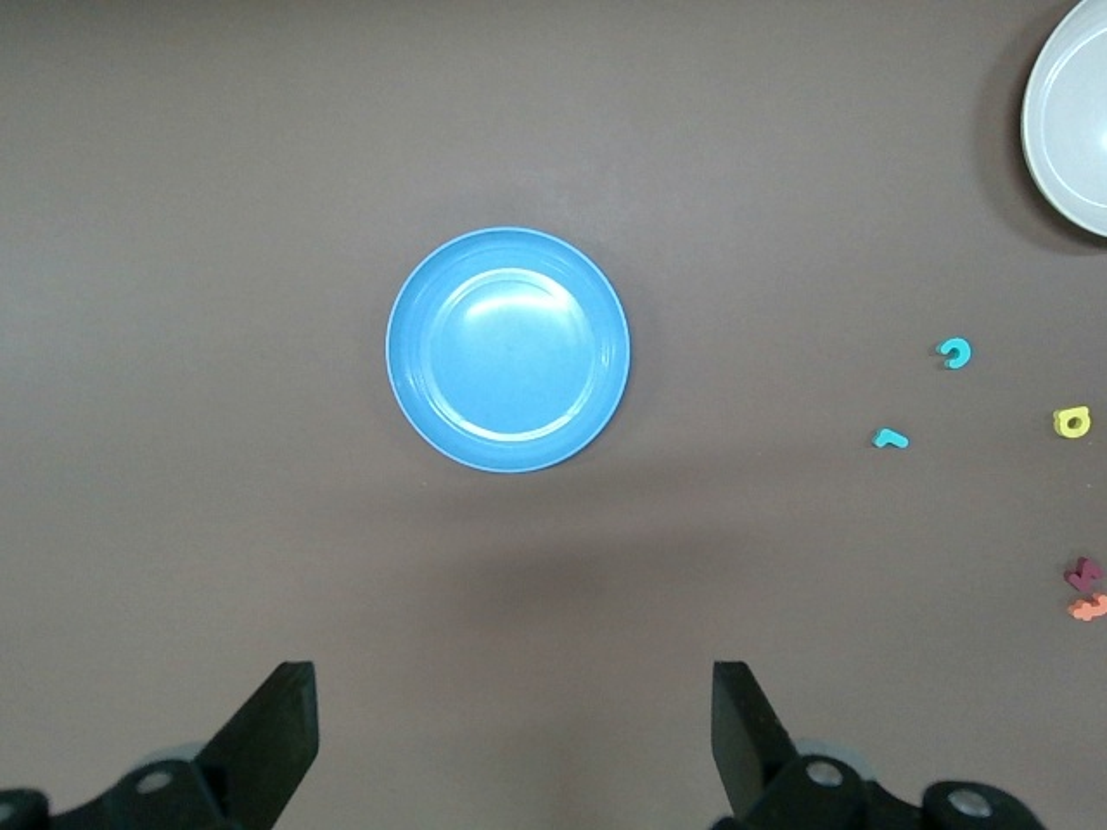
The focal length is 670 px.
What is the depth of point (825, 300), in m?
0.551
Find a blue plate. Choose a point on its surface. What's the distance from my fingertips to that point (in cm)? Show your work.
Where the fingertips would meet: at (516, 676), depth ≈ 16.4 cm
Blue plate: at (509, 338), depth ≈ 55.8 cm
Forward = object depth - fingertip depth = 55.8 - 16.4 = 39.4 cm
Right of the fingertips ≈ -3.1 cm
Down from the fingertips ≈ -13.3 cm
Straight-line distance = sqrt(forward^2 + right^2 + down^2) = sqrt(39.4^2 + (-3.1)^2 + (-13.3)^2) = 41.7 cm
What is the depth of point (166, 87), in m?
0.543
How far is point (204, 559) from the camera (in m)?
0.598
